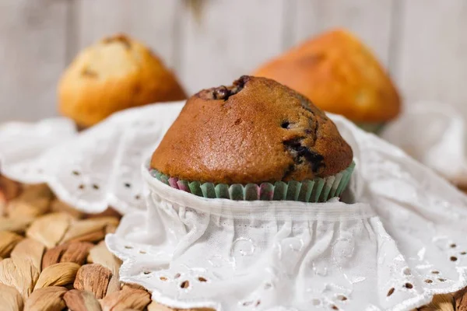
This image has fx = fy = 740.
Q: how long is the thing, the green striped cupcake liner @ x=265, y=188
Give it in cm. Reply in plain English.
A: Around 7 cm, longest side.
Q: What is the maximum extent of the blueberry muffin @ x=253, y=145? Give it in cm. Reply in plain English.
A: around 7 cm
